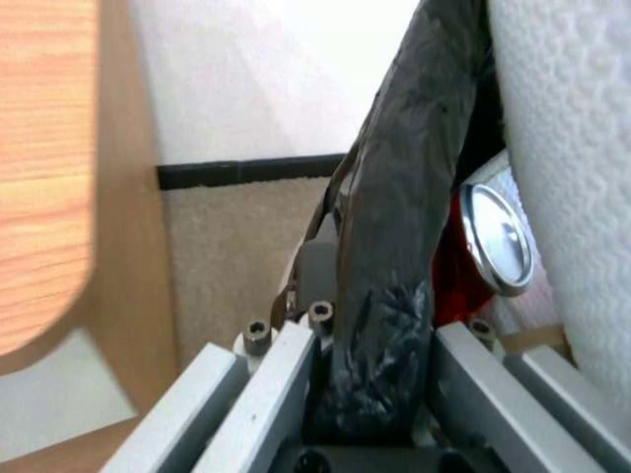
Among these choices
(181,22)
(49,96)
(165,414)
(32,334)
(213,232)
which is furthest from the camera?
(213,232)

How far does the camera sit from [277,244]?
26.87 inches

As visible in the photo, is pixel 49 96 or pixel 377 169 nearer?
pixel 377 169

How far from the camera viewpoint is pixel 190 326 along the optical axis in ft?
1.97

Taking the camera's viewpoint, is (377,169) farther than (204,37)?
No

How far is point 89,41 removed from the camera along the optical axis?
191mm

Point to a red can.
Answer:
(483,252)

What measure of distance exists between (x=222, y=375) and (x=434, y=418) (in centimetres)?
5.7

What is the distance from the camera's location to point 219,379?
74mm

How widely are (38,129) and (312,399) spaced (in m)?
0.17

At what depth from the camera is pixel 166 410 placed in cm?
6.7

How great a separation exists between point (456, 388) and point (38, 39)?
0.25 m

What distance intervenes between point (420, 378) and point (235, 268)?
0.60m

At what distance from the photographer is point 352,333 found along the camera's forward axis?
0.08 metres

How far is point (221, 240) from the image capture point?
66.1 centimetres

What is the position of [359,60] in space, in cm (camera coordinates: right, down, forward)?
(8.2, -23.9, 58.2)

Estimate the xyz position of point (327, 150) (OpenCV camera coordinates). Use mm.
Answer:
(31, -146, 726)

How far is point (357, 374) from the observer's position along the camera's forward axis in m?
0.08
